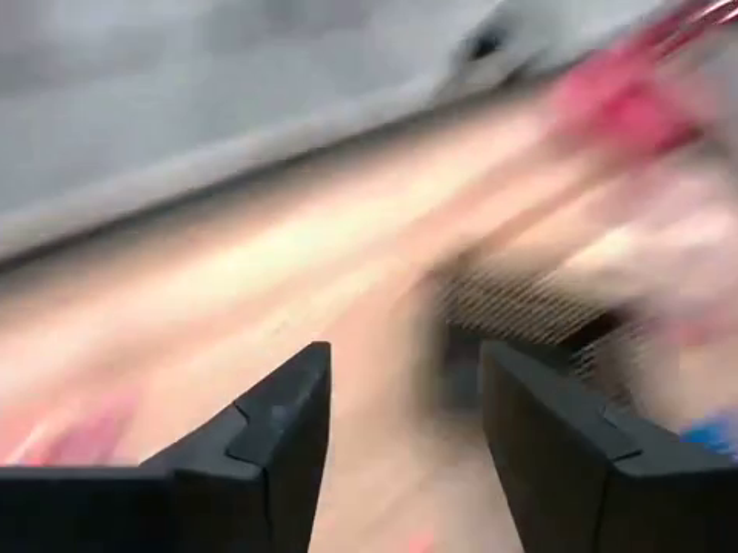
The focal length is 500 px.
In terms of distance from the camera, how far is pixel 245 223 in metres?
0.39

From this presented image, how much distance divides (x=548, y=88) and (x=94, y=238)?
508 mm

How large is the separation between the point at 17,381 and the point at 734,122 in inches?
30.81

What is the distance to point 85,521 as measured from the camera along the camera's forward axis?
1.39 inches

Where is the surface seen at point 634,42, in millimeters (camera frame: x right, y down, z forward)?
(287, -254, 539)

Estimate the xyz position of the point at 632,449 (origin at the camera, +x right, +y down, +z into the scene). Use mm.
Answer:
(33, 21, 61)

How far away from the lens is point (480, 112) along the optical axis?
1.738 ft

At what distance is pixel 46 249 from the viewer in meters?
0.33

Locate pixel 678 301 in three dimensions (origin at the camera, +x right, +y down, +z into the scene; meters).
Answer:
(0.283, 0.023, 0.454)

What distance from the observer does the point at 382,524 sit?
29.7 cm

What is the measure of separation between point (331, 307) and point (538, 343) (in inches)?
6.55

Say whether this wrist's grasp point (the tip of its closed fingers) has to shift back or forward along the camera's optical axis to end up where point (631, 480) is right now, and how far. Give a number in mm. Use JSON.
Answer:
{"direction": "back", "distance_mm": 54}

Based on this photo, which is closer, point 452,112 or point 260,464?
point 260,464

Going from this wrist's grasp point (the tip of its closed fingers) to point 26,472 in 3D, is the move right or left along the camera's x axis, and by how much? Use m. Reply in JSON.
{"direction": "left", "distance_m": 0.033}

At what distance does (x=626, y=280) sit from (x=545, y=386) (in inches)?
16.74

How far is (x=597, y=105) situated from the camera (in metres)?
0.55

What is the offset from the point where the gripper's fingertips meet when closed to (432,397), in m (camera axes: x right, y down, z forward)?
(0.036, 0.064, 0.239)

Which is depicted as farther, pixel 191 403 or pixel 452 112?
pixel 452 112

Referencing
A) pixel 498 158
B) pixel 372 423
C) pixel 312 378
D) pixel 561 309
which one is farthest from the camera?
pixel 498 158

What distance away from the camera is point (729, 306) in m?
0.47

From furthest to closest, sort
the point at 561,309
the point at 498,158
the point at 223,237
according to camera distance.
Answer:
the point at 498,158 > the point at 561,309 > the point at 223,237

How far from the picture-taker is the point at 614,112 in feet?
1.79

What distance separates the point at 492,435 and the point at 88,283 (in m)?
0.32

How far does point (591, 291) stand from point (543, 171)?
13.9 cm

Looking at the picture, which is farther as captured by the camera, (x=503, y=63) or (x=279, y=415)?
(x=503, y=63)

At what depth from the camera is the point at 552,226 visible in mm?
467

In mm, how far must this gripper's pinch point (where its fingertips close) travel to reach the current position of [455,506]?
244
